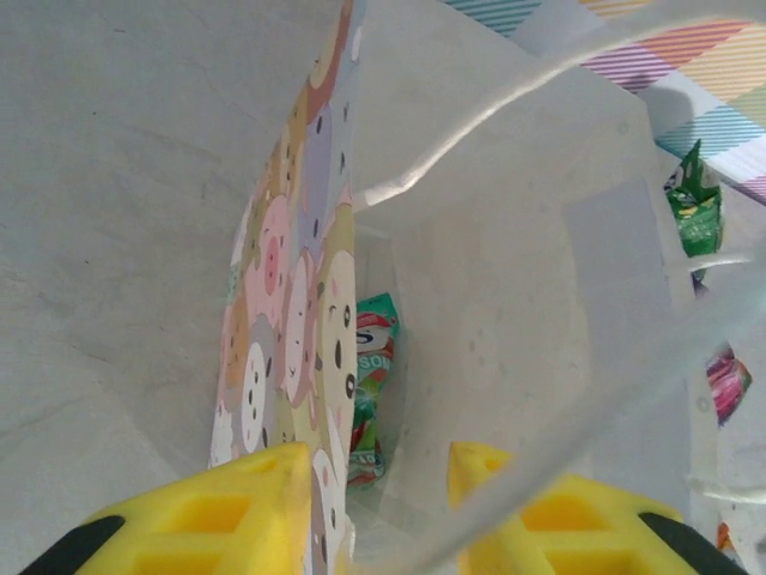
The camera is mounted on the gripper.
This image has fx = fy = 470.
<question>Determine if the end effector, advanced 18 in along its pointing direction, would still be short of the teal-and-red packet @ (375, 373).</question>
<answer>No</answer>
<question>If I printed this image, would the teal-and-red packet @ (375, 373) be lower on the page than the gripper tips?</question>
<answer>No</answer>
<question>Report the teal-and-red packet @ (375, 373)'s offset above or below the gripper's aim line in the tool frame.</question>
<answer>Down 4.7 in</answer>
